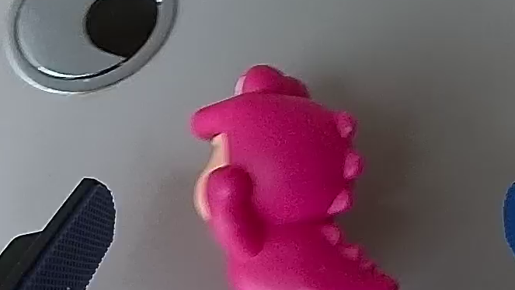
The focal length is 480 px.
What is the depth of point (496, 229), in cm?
12.5
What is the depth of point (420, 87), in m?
0.145
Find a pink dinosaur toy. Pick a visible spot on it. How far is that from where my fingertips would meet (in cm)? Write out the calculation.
Where the fingertips would meet: at (309, 201), depth ≈ 13.1 cm
Pink dinosaur toy: at (290, 211), depth ≈ 9.2 cm
Forward = object depth - fingertip depth = 9.2 - 13.1 = -3.9 cm
Right of the fingertips ≈ -0.4 cm
Down from the fingertips ≈ -0.8 cm
Total distance = √(forward² + right² + down²) = √((-3.9)² + (-0.4)² + (-0.8)²) = 4.0 cm
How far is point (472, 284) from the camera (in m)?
0.117
